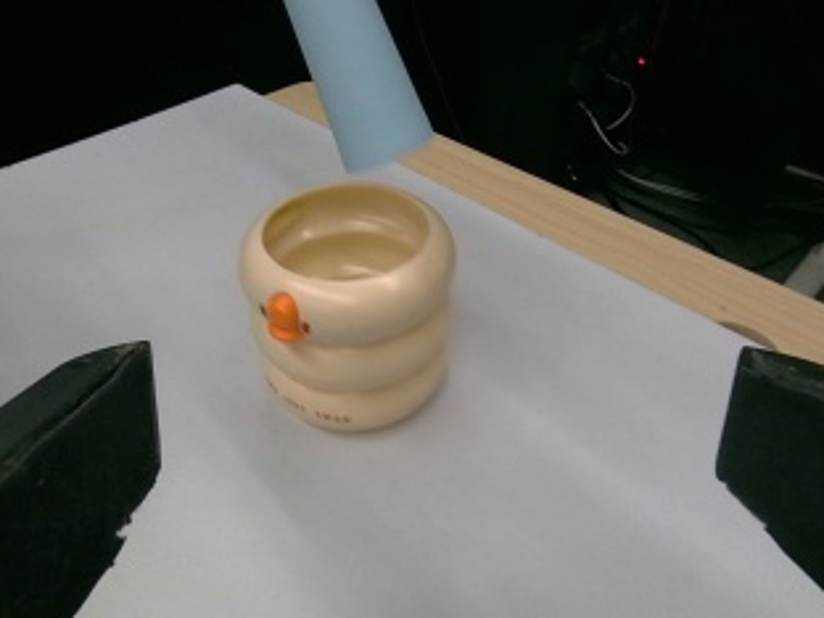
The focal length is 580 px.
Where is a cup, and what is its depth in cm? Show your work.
Location: (347, 252)
Edges: (347, 183), (347, 429)
Size in pixels = 429 − 183 = 246 px
Physical size ≈ 12.8 cm
Depth = focal length × physical size / size in pixels = 580 × 12.8 / 246 = 30.2 cm
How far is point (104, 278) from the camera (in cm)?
40.0
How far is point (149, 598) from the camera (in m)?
0.247
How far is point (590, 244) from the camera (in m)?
0.449
